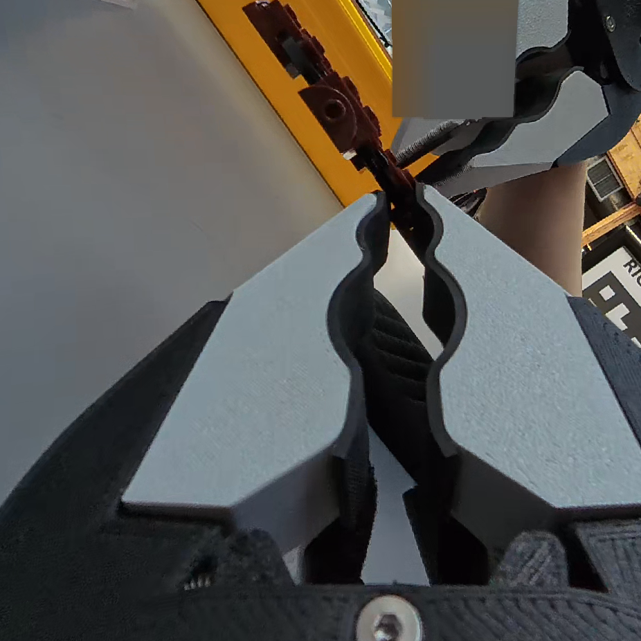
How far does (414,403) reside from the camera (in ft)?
1.11

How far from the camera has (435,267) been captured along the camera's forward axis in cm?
10.0

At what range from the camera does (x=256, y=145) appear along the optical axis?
0.41 meters

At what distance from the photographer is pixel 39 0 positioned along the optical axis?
25.8cm

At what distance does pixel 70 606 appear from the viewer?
0.07 meters

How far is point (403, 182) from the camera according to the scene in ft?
0.45

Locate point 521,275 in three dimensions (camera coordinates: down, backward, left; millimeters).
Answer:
(-9, -96, -37)

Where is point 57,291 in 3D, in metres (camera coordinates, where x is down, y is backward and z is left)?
(-0.012, -0.185, 0.077)

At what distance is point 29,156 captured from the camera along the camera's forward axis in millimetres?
203

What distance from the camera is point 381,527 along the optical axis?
0.28 metres

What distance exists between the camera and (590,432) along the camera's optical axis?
70mm
